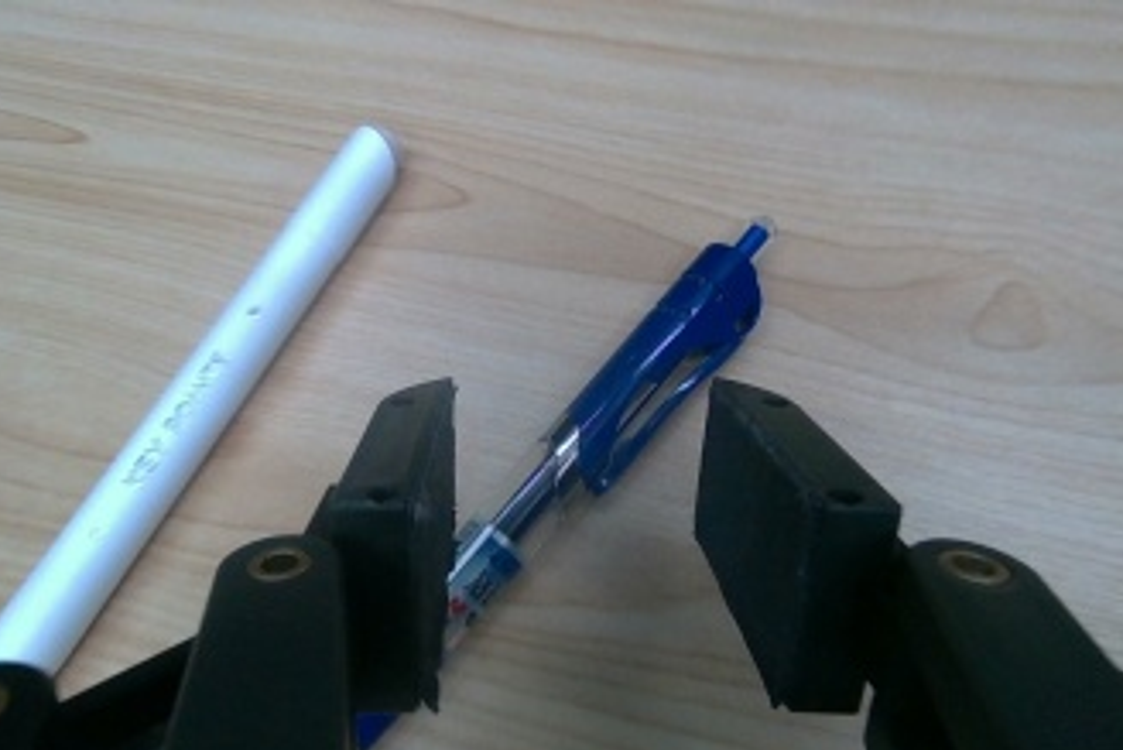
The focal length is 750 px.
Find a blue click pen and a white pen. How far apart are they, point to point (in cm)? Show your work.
Blue click pen: pixel (696, 327), depth ≈ 13.0 cm
White pen: pixel (49, 611), depth ≈ 12.4 cm
Difference in the image plane ≈ 12.0 cm
Depth difference = 13.0 - 12.4 = 0.6 cm
Distance = sqrt(difference in the image plane^2 + depth difference^2) = sqrt(12.0^2 + 0.6^2) = 12.0 cm
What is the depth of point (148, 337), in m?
0.155
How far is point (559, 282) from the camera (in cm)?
14.7
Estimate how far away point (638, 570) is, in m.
0.124
